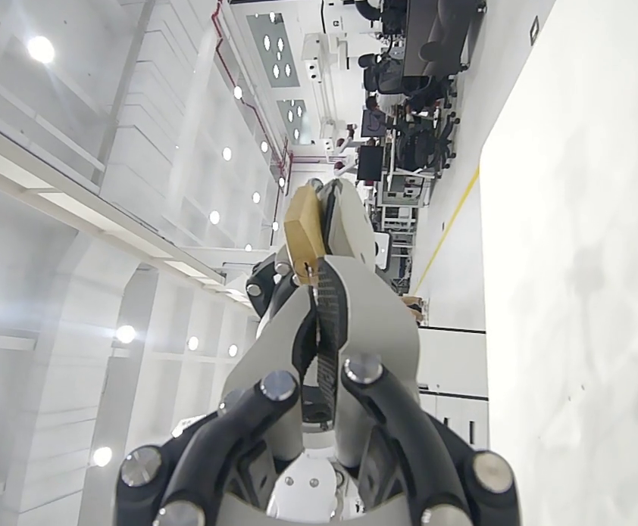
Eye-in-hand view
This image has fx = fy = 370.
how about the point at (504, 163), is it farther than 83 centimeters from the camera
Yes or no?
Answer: No
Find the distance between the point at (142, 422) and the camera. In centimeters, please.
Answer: About 416.7 centimeters from the camera.
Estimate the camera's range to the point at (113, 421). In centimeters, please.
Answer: The depth is 371.8 centimeters.
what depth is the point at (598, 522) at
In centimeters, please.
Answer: The camera is 23.7 centimeters from the point at (598, 522).
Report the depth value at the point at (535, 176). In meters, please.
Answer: Looks like 0.385 meters.
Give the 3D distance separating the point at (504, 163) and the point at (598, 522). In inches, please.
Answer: Looks like 15.3 inches.
